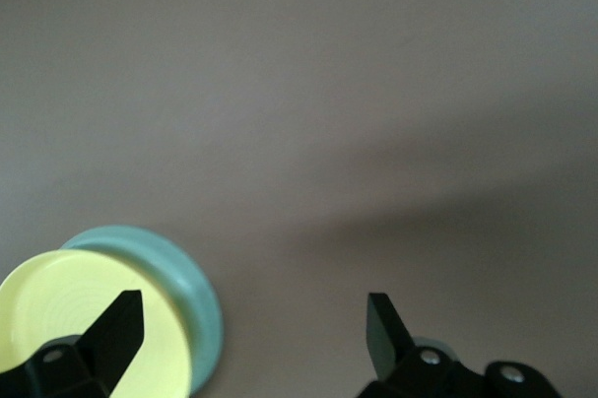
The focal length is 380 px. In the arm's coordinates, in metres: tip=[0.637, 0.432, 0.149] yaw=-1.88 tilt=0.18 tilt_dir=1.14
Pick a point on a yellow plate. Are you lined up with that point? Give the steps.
Yellow plate: at (49, 299)
Going straight down, the gripper lands at: (301, 220)
Gap right in the picture ≈ -0.210 m
Gap up in the picture ≈ -0.066 m
Picture right, in the arm's axes = (cos(yaw), sin(yaw)) = (cos(-1.88), sin(-1.88)) = (-0.304, -0.953)
Picture up, in the arm's axes = (-sin(yaw), cos(yaw)) = (0.953, -0.304)
Move = gap right × picture right + gap up × picture up = -0.210 × (-0.304, -0.953) + (-0.066) × (0.953, -0.304) = (0.001, 0.220) m
Goal = tip + move = (0.637, 0.432) + (0.001, 0.220) = (0.638, 0.652) m
Distance to move = √(0.001² + 0.220²) = 0.220 m
Lined up (within 0.02 m)? 0.220 ≥ 0.02, so no
